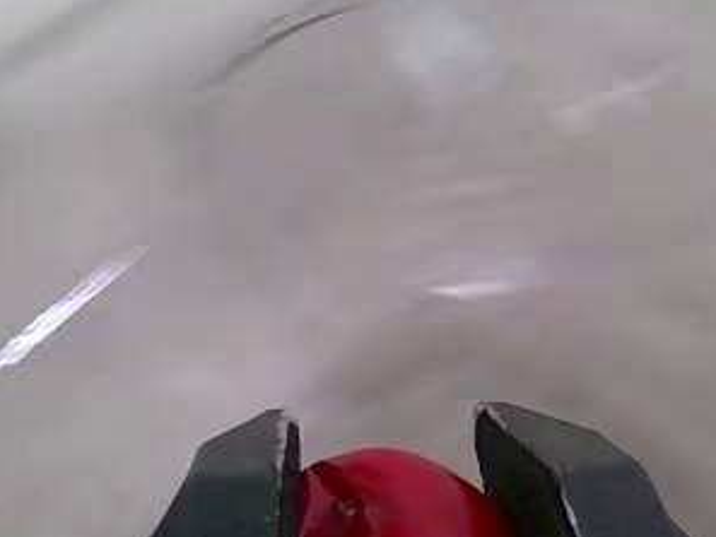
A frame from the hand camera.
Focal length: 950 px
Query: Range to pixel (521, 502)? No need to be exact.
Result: 0.08 m
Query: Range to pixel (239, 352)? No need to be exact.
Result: 0.20 m
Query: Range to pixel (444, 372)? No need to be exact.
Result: 0.19 m
